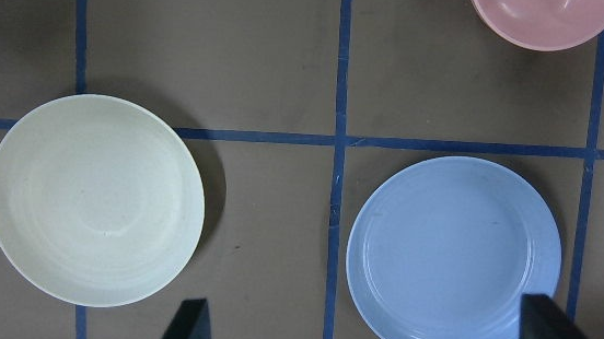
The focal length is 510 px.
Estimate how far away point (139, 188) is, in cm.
48.0
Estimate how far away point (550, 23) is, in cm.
44.8
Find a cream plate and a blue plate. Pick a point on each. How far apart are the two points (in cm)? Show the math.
Cream plate: pixel (96, 200), depth ~ 48.3 cm
Blue plate: pixel (452, 257), depth ~ 49.0 cm
Difference in the image plane ~ 34.4 cm
Depth difference = 49.0 - 48.3 = 0.7 cm
Straight-line distance = sqrt(difference in the image plane**2 + depth difference**2) = sqrt(34.4**2 + 0.7**2) = 34.4 cm
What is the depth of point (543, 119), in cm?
47.8
